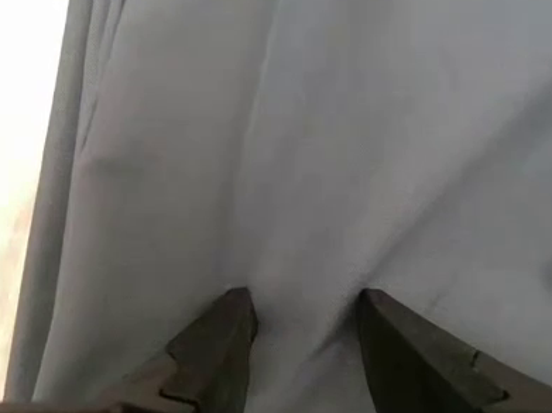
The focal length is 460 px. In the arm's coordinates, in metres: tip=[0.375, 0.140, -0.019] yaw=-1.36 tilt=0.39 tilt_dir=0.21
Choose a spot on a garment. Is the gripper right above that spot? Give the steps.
Garment: pixel (302, 296)
Where the gripper would land: (302, 311)
Offset right in the image ≈ 0.001 m
Offset up in the image ≈ 0.004 m
Image right, in the arm's axes = (cos(yaw), sin(yaw)) = (cos(-1.36), sin(-1.36)) = (0.209, -0.978)
Image up, in the arm's axes = (-sin(yaw), cos(yaw)) = (0.978, 0.209)
Move = offset right × image right + offset up × image up = 0.001 × (0.209, -0.978) + 0.004 × (0.978, 0.209) = (0.004, 0.000) m
Goal = tip + move = (0.375, 0.140) + (0.004, 0.000) = (0.379, 0.140) m
Length of the move = √(0.004² + 0.000²) = 0.004 m
Lined up (within 0.02 m)? 0.004 < 0.02, so yes
